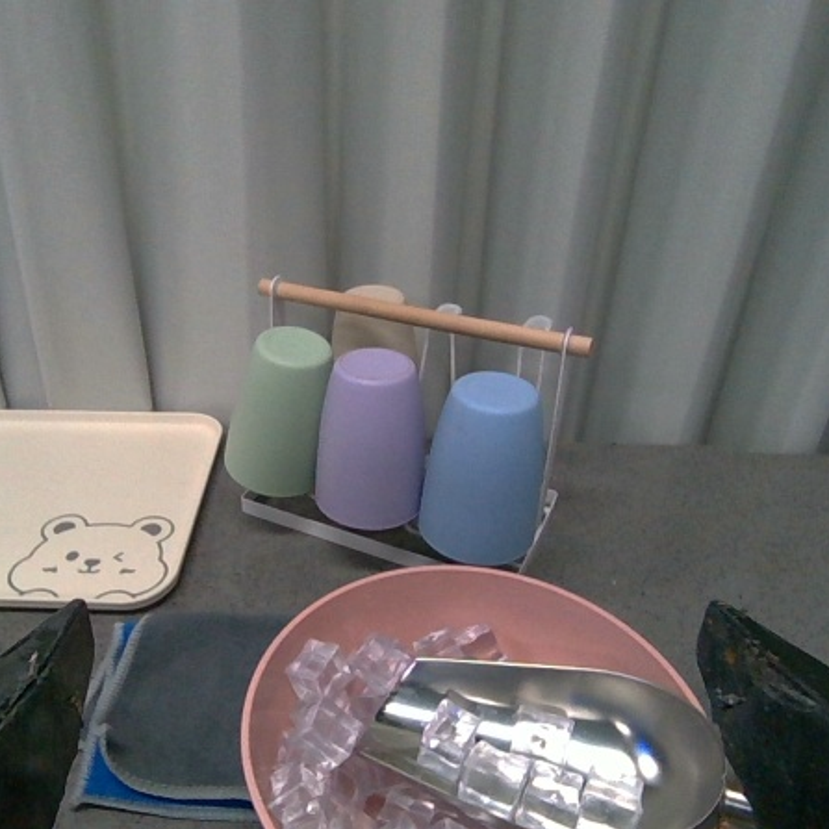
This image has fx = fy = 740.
- From fingertips to the scoop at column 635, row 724, what's the distance, in centimeters?
- Roughly 25.7 cm.
